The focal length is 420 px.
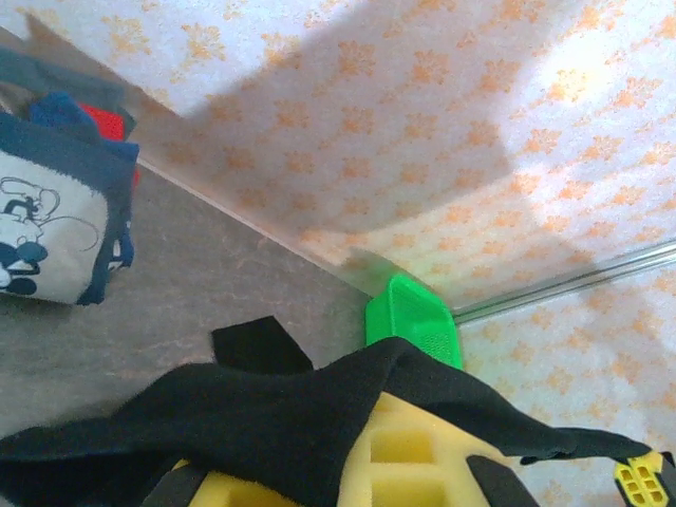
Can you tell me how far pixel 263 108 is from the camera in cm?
58.6

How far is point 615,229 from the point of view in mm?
782

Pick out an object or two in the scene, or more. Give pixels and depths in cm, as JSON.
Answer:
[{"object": "red tee", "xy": [107, 118], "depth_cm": 52.8}, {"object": "black cloth", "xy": [254, 423], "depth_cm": 7.6}]

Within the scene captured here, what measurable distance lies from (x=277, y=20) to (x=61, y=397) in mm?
494

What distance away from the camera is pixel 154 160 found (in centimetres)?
65.9

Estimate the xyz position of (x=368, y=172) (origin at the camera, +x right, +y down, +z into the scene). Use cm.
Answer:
(5.8, -13.5, 68.4)

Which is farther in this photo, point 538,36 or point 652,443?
point 652,443

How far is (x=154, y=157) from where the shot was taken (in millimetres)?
658

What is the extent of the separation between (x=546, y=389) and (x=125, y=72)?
37.49 inches

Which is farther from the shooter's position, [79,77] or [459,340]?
[459,340]

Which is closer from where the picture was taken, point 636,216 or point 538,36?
point 538,36

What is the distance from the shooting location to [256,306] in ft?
2.315

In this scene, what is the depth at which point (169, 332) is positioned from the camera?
57.6 cm

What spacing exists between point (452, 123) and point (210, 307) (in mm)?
454

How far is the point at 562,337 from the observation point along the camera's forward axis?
2.920 ft

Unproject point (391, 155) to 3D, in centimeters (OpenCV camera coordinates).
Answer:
(9.2, -15.5, 65.4)

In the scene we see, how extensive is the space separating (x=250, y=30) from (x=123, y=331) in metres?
0.407

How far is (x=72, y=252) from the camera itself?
0.421 m
